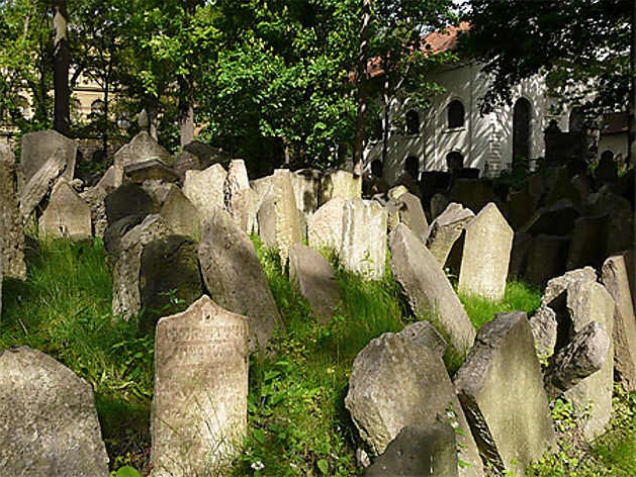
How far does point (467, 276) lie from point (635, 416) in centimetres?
171

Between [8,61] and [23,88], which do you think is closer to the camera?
[8,61]

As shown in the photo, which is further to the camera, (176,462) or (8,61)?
(8,61)

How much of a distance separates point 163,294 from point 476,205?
584 centimetres

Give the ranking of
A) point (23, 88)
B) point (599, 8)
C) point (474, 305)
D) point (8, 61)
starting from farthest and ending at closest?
point (23, 88), point (8, 61), point (599, 8), point (474, 305)

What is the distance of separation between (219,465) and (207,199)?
4.34 metres

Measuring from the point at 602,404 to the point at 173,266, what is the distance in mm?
3226

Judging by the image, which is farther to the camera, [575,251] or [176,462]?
[575,251]

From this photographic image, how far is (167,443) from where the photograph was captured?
2489 millimetres

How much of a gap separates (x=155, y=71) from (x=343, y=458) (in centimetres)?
1755

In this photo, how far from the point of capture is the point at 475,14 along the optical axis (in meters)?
11.3

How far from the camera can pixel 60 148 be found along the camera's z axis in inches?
310

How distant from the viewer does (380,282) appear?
4614mm

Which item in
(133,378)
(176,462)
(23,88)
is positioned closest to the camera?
(176,462)

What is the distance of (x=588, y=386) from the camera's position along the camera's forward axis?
138 inches

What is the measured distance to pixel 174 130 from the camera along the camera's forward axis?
2258 centimetres

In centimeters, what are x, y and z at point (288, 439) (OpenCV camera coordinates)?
(-16, 109, 276)

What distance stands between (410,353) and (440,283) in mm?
1551

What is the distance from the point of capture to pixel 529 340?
2916 mm

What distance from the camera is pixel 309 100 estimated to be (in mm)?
14582

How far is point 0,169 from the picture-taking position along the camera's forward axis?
403 centimetres

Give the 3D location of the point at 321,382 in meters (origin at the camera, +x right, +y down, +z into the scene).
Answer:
(0.02, 0.91, 3.20)

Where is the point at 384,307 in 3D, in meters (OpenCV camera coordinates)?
(0.53, 0.55, 4.02)
